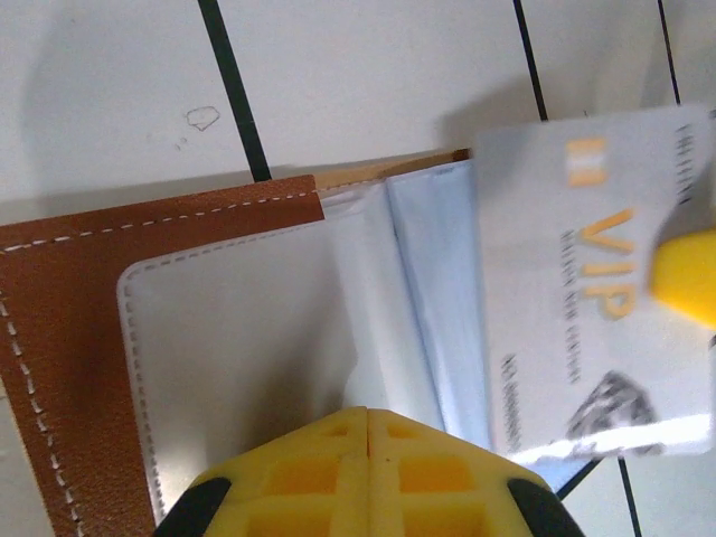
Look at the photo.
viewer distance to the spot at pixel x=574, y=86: 152 millimeters
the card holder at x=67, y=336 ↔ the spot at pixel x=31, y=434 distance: 16 millimeters
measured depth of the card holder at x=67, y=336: 71 millimeters
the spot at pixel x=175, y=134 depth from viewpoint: 83 millimeters
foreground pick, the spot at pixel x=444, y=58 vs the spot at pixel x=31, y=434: The spot at pixel x=31, y=434
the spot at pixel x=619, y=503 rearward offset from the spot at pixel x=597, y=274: 45 millimeters
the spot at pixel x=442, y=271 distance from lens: 111 millimeters
